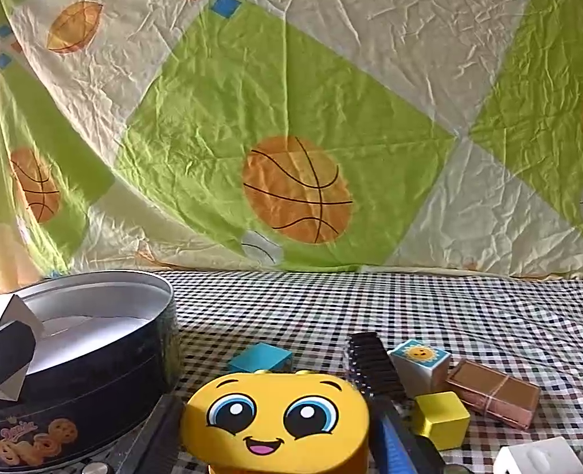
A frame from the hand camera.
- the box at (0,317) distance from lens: 105mm.
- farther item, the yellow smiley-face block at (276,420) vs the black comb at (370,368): The black comb.
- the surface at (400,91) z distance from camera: 451mm.
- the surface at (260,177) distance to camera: 505mm.
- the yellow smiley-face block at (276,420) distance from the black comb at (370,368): 122mm.
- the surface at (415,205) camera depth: 481mm.
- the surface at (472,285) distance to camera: 454mm.
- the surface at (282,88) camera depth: 473mm.
